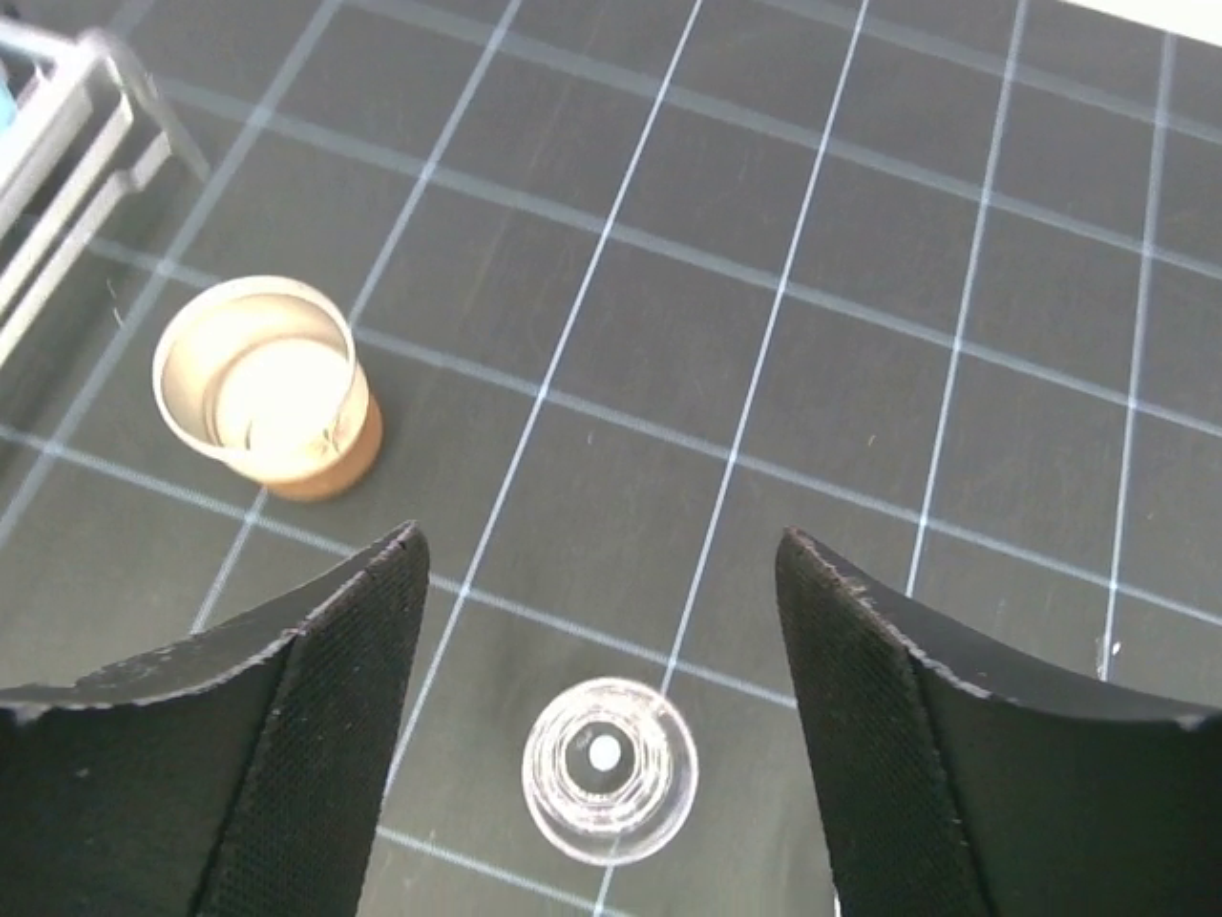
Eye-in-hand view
Operator: Set the gripper width for the cream-lined cup: how wide is it?
[A] 4.8 cm
[B] 9.8 cm
Robot: B
